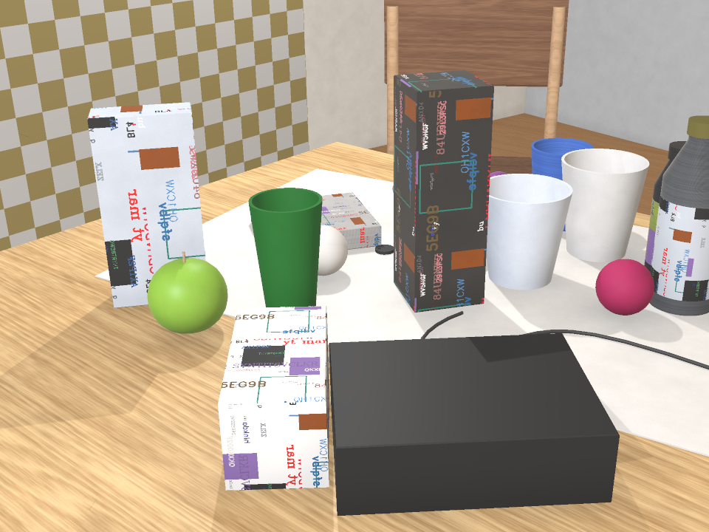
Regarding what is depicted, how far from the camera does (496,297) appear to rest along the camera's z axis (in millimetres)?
869

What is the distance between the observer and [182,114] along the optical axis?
0.800 meters

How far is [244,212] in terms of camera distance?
109.8 cm

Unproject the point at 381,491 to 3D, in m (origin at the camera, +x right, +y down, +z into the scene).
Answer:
(0.017, 0.145, 0.573)

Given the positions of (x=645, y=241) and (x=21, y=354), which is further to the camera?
(x=645, y=241)

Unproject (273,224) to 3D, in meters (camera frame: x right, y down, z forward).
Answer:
(-0.071, -0.036, 0.784)

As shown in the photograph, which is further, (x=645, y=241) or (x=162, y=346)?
(x=645, y=241)

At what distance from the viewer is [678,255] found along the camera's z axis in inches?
31.81

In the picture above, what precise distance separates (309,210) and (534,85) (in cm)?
144.4

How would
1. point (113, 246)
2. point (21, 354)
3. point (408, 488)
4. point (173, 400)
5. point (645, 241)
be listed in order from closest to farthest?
point (408, 488) < point (173, 400) < point (21, 354) < point (113, 246) < point (645, 241)

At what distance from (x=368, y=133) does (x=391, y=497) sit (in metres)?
3.351

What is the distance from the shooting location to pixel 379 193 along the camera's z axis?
3.786 ft

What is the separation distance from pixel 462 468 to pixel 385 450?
5.2 centimetres

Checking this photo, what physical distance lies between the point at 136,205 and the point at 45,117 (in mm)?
333

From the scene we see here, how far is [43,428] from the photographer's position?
67.9 cm

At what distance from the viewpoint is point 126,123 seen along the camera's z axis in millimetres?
793

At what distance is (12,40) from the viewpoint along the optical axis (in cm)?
102.5
